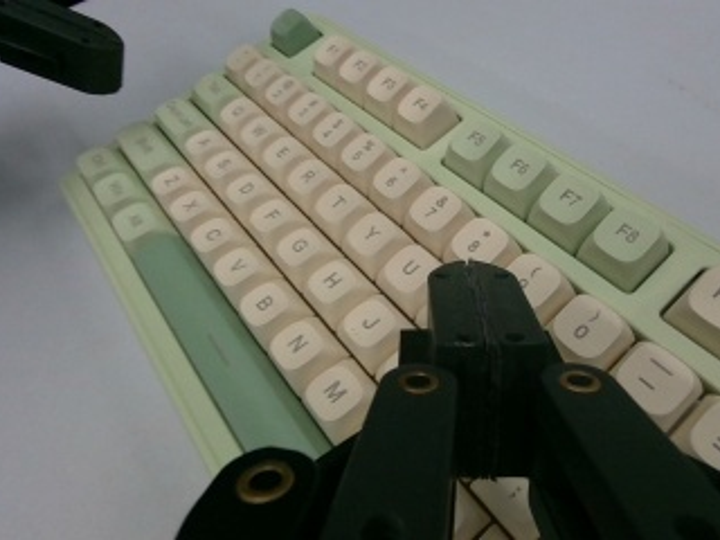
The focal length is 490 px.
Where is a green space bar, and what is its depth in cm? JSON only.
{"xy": [268, 419], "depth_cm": 12.6}
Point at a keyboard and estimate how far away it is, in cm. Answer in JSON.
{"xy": [275, 205], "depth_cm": 16.7}
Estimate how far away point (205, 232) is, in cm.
16.6
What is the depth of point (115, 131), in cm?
26.4
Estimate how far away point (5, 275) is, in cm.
21.3
